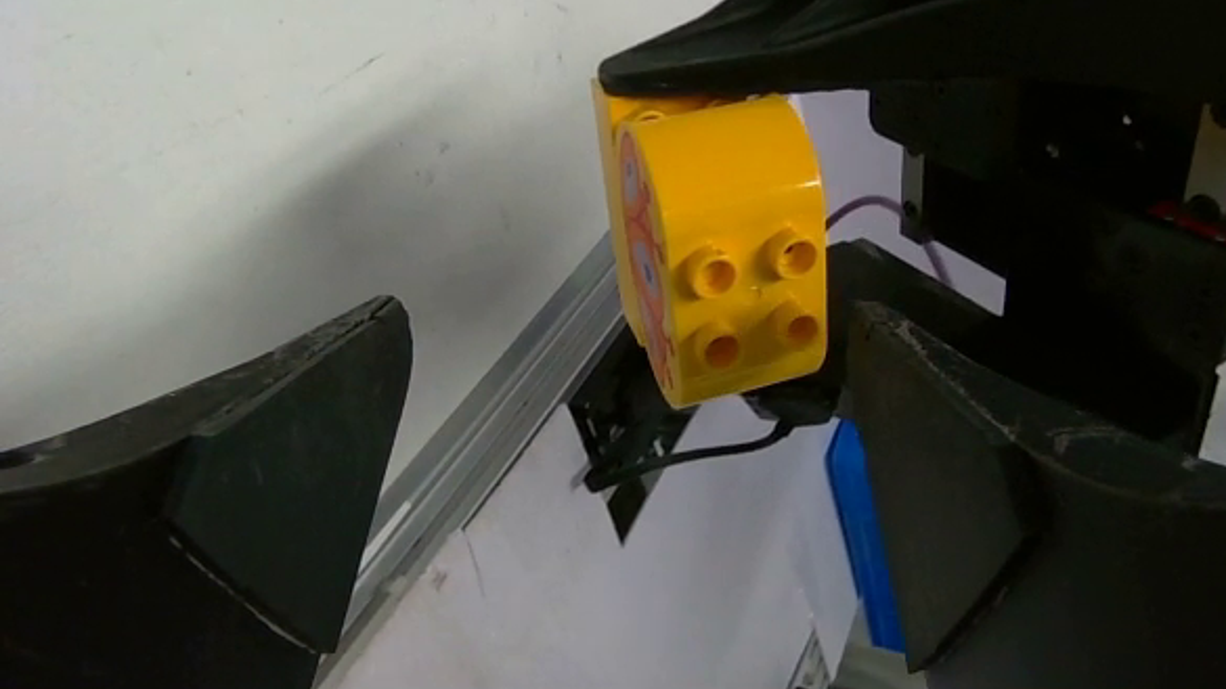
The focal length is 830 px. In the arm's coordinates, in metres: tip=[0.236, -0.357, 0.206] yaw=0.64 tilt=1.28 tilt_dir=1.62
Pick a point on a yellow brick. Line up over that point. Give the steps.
Yellow brick: at (724, 239)
Spot straight below the gripper: (76, 291)
Gap right in the image ≈ 0.010 m
Gap up in the image ≈ 0.015 m
Image right, in the arm's axes = (cos(yaw), sin(yaw)) = (cos(0.64), sin(0.64)) = (0.802, 0.597)
Image up, in the arm's axes = (-sin(yaw), cos(yaw)) = (-0.597, 0.802)
Move = gap right × image right + gap up × image up = 0.010 × (0.802, 0.597) + 0.015 × (-0.597, 0.802) = (-0.001, 0.018) m
New position = tip + move = (0.236, -0.357) + (-0.001, 0.018) = (0.235, -0.339) m
Distance to move = √((-0.001)² + 0.018²) = 0.018 m
Lined up before the move (within 0.02 m)? 0.018 < 0.02, so yes
